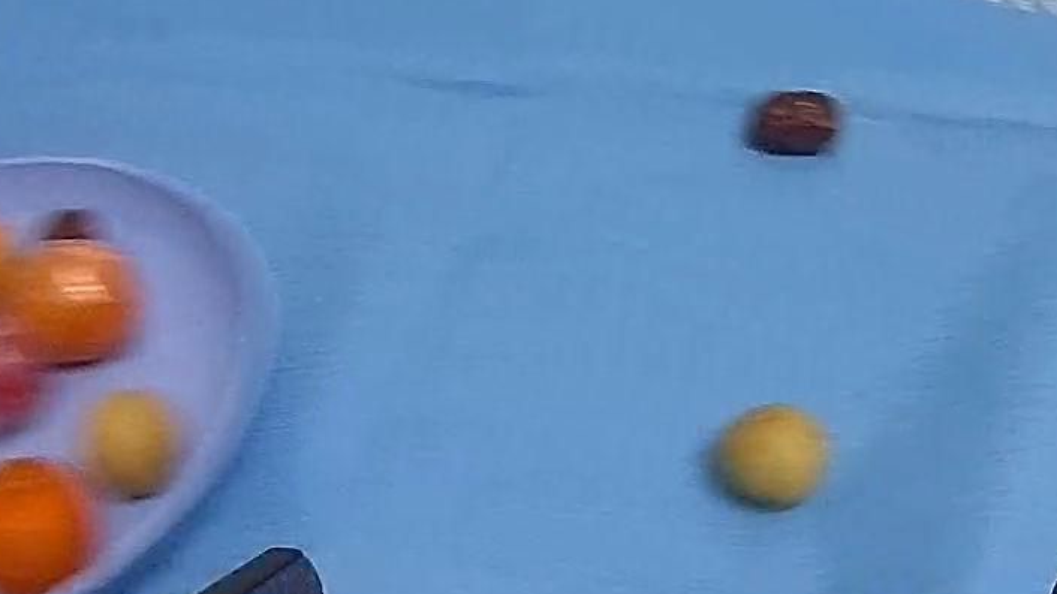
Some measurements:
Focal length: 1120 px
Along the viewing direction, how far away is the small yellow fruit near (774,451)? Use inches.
10.7 in, roughly.

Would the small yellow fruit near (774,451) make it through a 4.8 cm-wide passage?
yes

